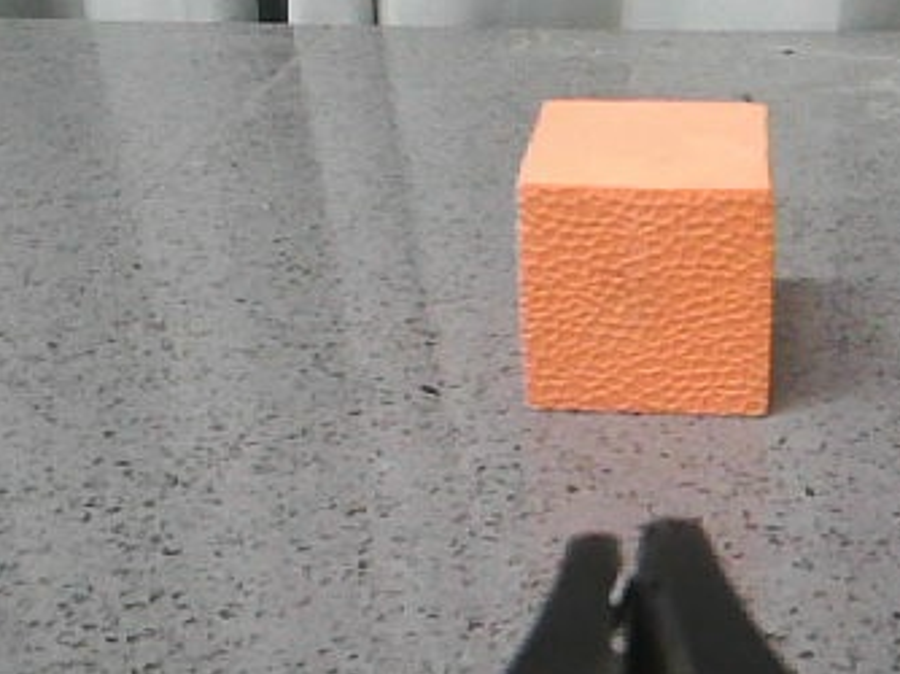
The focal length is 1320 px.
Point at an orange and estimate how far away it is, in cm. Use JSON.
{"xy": [645, 295], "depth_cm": 30.7}
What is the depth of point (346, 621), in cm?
25.2
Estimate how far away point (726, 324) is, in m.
0.309
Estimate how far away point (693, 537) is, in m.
0.111
